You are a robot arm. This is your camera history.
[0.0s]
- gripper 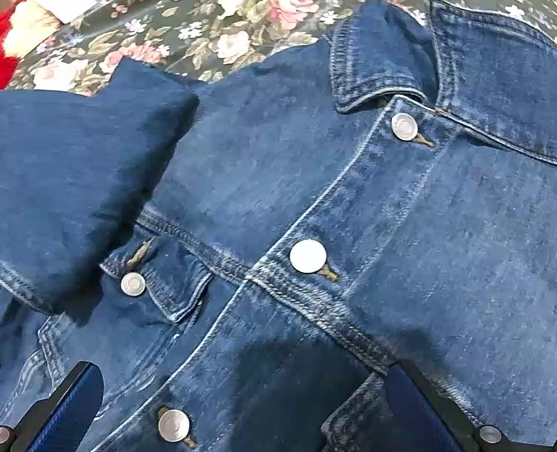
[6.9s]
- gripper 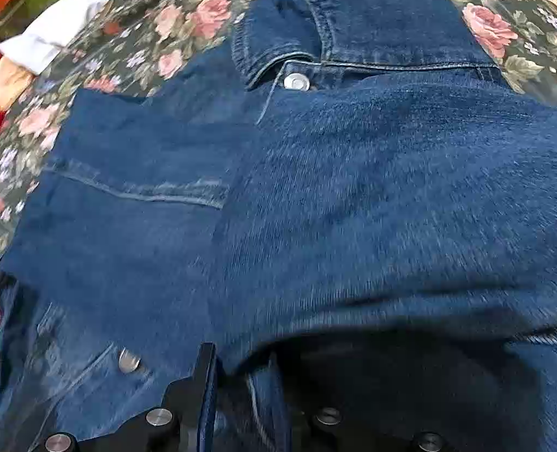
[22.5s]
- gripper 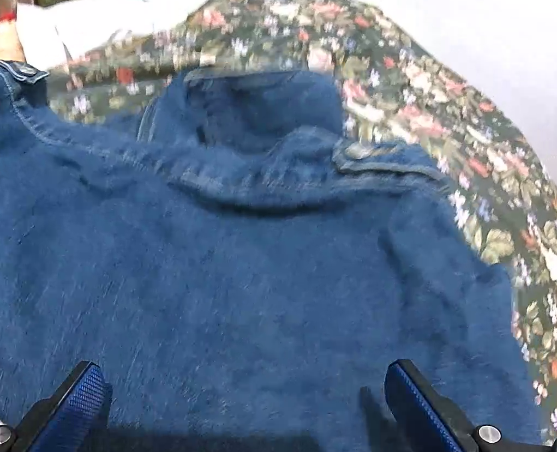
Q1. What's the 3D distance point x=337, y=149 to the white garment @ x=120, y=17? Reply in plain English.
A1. Somewhere around 49.6 cm.

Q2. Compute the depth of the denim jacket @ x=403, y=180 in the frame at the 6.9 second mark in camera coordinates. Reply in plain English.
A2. It's 9.8 cm away.

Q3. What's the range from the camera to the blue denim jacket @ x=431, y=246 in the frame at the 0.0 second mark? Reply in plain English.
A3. Close to 14.7 cm.

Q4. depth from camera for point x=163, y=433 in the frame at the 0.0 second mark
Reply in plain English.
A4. The camera is 12.7 cm from point x=163, y=433 in the frame at the 0.0 second mark.

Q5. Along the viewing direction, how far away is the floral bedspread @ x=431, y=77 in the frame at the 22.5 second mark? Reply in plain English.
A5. Close to 49.5 cm.

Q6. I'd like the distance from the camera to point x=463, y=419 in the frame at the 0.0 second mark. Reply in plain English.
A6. About 6.7 cm from the camera.

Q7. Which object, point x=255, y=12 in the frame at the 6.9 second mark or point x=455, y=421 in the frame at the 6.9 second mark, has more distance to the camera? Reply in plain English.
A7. Point x=255, y=12 in the frame at the 6.9 second mark is the farther one.

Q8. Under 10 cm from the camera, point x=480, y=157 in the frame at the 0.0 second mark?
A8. No

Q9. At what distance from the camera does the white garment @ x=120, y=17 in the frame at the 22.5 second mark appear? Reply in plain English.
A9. 44.6 cm from the camera.

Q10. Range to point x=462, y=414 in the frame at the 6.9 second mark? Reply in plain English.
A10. Roughly 7.9 cm.

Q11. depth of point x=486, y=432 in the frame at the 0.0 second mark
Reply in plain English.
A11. It's roughly 6.1 cm from the lens.

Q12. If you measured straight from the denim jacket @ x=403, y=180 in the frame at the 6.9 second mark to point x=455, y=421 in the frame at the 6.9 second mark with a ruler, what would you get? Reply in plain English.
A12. approx 7.6 cm

